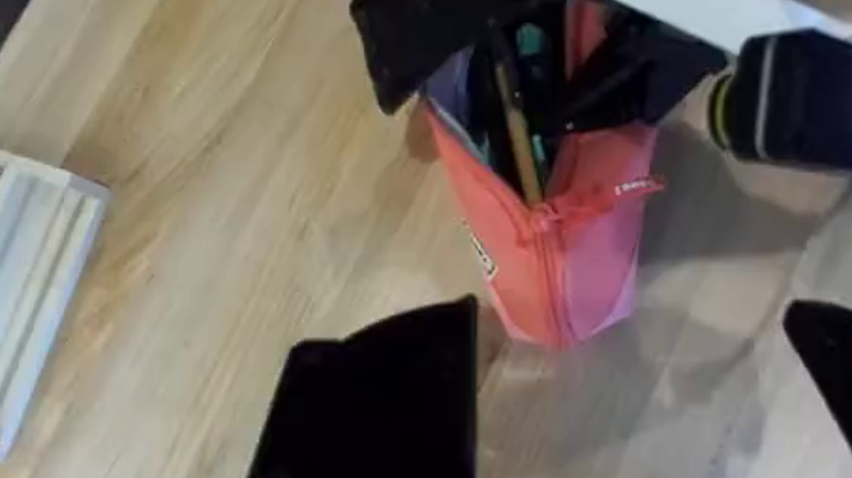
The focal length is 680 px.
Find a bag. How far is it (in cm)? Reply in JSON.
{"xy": [556, 246], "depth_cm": 32.8}
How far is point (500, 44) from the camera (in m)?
0.40
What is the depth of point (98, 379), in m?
0.43
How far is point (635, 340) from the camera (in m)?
0.41
